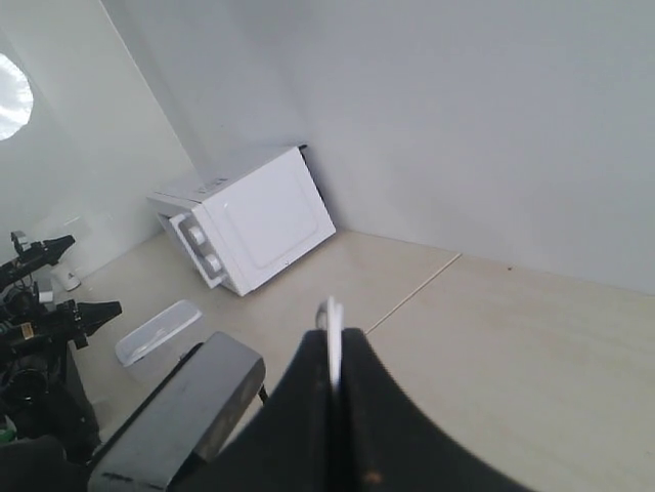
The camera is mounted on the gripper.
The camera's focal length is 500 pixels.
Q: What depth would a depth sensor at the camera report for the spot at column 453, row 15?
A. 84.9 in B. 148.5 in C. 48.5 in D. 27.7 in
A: D
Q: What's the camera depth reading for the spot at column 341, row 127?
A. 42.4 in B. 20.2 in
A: A
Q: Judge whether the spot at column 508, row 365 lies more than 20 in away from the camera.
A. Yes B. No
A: A
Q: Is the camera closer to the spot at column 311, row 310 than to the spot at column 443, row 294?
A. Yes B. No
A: B
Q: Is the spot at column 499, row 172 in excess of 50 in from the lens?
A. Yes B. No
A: B
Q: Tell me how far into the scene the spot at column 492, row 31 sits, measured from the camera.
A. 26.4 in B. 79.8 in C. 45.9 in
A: A
